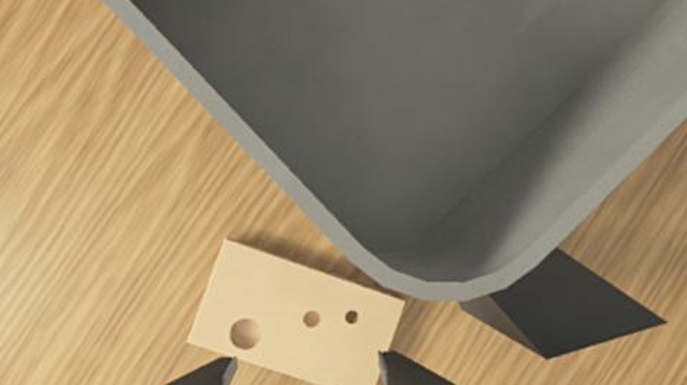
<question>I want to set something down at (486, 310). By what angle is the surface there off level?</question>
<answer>90°</answer>
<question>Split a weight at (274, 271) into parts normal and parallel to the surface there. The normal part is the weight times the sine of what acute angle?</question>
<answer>90°</answer>
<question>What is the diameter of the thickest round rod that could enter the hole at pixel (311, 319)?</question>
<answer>1 cm</answer>
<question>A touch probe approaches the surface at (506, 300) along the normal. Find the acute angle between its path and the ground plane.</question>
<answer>25°</answer>
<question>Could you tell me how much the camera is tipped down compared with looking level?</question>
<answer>83°</answer>
